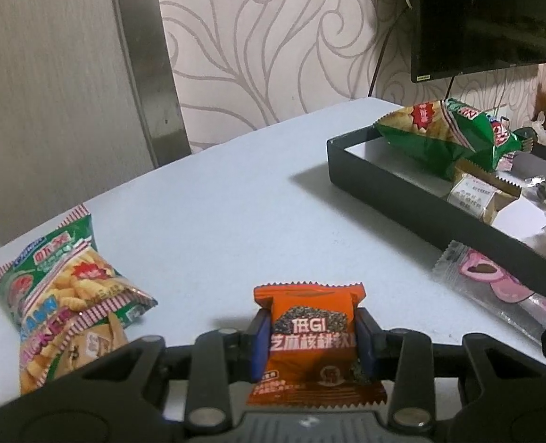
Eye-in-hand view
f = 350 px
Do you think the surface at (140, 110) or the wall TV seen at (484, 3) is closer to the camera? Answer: Comparing the surface at (140, 110) and the wall TV seen at (484, 3), the smaller distance from the camera belongs to the surface at (140, 110).
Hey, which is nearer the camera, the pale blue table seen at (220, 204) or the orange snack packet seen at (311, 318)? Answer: Of the pale blue table seen at (220, 204) and the orange snack packet seen at (311, 318), the one in front from the camera's view is the orange snack packet.
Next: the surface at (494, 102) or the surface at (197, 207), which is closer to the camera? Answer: Between the surface at (197, 207) and the surface at (494, 102), the nearer to the camera turns out to be the surface at (197, 207).
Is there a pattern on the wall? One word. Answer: Yes
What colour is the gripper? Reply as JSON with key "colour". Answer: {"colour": "black"}
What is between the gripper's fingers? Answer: A shiny orange-brown packet
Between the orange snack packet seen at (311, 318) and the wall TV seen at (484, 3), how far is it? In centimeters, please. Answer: A string stretched from the wall TV seen at (484, 3) to the orange snack packet seen at (311, 318) would measure 85.1 cm.
